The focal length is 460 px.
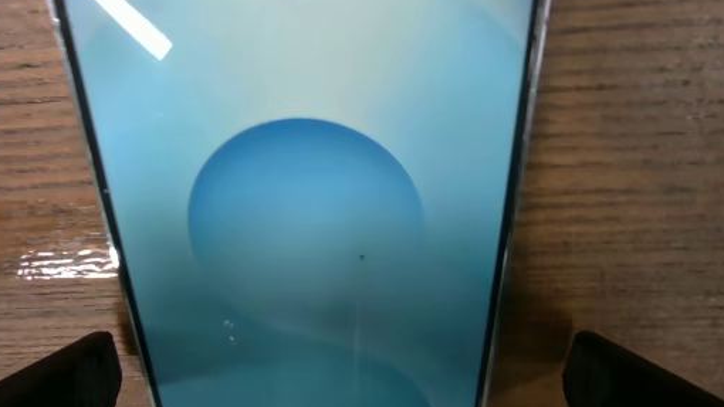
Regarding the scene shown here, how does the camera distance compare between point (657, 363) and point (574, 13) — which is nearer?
point (574, 13)

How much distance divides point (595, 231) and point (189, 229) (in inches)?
3.07

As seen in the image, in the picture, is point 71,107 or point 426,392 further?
point 426,392

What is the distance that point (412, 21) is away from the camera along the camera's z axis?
2.75 inches

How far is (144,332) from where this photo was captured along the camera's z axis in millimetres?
94

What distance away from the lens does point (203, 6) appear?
0.068 metres

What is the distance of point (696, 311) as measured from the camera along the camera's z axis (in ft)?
0.328

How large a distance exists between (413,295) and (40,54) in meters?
0.080

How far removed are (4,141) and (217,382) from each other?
0.209ft

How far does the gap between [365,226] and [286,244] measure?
0.60 inches

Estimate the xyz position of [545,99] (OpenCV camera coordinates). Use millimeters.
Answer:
(32, -18, 81)

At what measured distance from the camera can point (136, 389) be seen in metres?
0.108

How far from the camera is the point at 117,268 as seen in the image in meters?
0.089

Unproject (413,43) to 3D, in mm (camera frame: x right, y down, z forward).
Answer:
(8, -25, 71)

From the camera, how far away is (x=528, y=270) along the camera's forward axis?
95 mm

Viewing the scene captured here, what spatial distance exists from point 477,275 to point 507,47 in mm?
42

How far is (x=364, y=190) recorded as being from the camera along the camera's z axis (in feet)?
0.266

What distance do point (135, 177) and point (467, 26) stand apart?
2.41 inches

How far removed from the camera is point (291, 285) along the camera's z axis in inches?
3.50

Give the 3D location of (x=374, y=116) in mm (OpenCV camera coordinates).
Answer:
(2, -14, 76)

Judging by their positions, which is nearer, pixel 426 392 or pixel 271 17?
pixel 271 17
